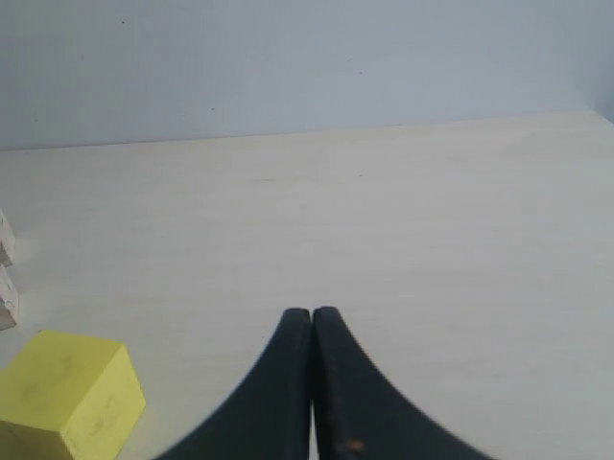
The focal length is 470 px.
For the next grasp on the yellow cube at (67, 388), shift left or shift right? left
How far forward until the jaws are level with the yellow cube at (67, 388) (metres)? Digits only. 0.110
